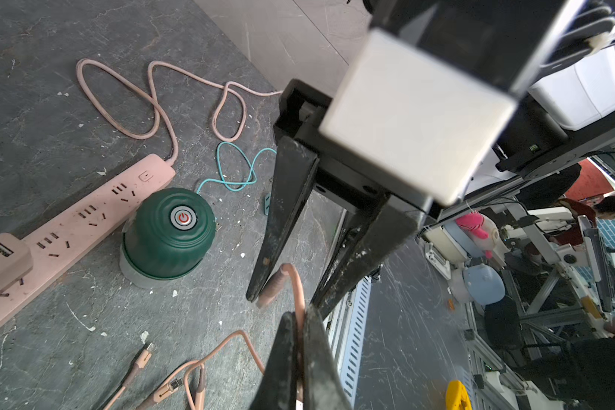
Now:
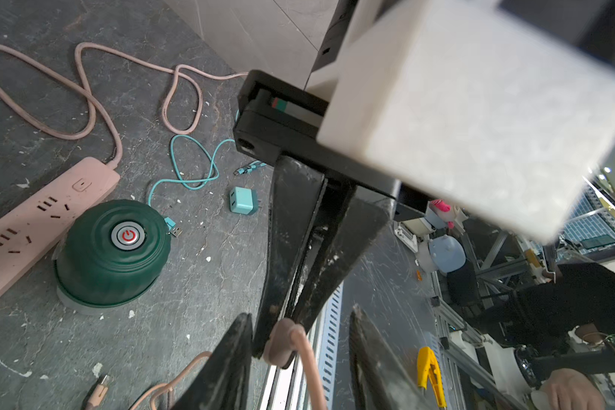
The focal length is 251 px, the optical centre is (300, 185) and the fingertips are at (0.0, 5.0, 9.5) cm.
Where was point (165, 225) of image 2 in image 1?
[212, 214]
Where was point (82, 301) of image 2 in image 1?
[141, 270]
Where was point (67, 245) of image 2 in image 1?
[136, 219]
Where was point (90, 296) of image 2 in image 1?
[148, 266]
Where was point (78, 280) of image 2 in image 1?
[141, 249]
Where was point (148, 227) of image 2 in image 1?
[199, 213]
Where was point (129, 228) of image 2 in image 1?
[184, 212]
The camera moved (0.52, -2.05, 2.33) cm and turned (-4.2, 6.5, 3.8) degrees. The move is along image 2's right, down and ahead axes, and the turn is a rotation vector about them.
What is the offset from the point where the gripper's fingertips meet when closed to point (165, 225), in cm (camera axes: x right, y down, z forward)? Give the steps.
Match in image 1: (212, 214)
Lens distortion: small
With the camera's turn undone = (212, 214) rotated by (4.2, -6.5, -3.8) degrees = (181, 203)
Disparity in y = 203 − 225 = -22 px
Pixels from centre = 203 − 185 = 18 px
Depth = (focal length × move down − pixels from centre × move ahead) ÷ disparity = (251 × (-2.05) − 18 × 2.33) ÷ (-22) = (-514.55 − 41.94) ÷ (-22) = -556.49 ÷ (-22) = 25.3 cm
Right of the camera ≈ -13.6 cm
Down from the camera ≈ 3.8 cm
Offset = (right, down, depth) − fingertips = (-13.6, 3.8, 25.3) − (0.0, 5.0, 9.5) = (-13.6, -1.2, 15.8) cm
Is that point where the fingertips would close? no
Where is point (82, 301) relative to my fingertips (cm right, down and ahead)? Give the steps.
Match in image 1: (141, 270)
Lens distortion: small
With the camera's turn undone = (141, 270) rotated by (4.2, -6.5, -3.8) degrees = (108, 268)
Disparity in y = 268 − 301 = -33 px
Pixels from centre = 268 − 185 = 83 px
Depth = (focal length × move down − pixels from centre × move ahead) ÷ disparity = (251 × (-2.05) − 83 × 2.33) ÷ (-33) = (-514.55 − 193.39) ÷ (-33) = -707.94 ÷ (-33) = 21.5 cm
Right of the camera ≈ -18.7 cm
Down from the camera ≈ 9.3 cm
Offset = (right, down, depth) − fingertips = (-18.7, 9.3, 21.5) − (0.0, 5.0, 9.5) = (-18.7, 4.3, 12.0) cm
Is that point where the fingertips would close? no
